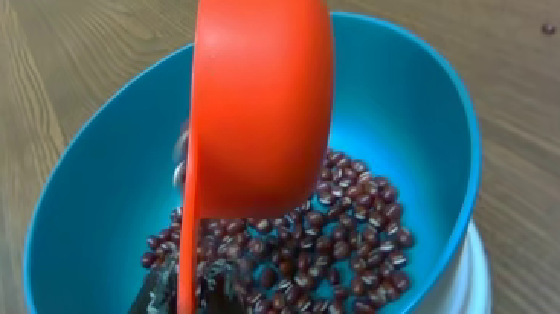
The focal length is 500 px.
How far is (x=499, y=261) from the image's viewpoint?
23.5 centimetres

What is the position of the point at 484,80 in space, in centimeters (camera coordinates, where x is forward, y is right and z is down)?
(30.5, 11.6, -4.6)

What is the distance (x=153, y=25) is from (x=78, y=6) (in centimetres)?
18.1

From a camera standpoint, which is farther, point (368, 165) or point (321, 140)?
point (368, 165)

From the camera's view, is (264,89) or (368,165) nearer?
(264,89)

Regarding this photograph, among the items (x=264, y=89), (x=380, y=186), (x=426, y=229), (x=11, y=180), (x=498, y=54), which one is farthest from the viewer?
(x=11, y=180)

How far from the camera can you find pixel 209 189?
103mm

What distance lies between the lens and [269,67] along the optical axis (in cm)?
9.6

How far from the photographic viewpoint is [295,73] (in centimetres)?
9.8

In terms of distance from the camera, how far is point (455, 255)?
13.3 cm

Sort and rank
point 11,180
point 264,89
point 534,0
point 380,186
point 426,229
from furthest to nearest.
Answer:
point 11,180, point 534,0, point 380,186, point 426,229, point 264,89

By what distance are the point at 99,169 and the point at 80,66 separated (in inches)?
12.09

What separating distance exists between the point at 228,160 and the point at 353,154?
146 mm

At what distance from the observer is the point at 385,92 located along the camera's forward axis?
0.695ft

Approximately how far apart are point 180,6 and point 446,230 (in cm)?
39.8

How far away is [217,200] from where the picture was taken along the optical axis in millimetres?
106

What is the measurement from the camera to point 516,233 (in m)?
0.241

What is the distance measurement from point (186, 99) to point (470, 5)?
8.62 inches

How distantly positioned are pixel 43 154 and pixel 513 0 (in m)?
0.373

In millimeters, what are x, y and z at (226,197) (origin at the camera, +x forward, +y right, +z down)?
(106, -12, 8)

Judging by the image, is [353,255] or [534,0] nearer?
[353,255]

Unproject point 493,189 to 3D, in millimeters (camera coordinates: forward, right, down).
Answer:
(259, 101, 15)

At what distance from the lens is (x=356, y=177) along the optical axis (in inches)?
9.04
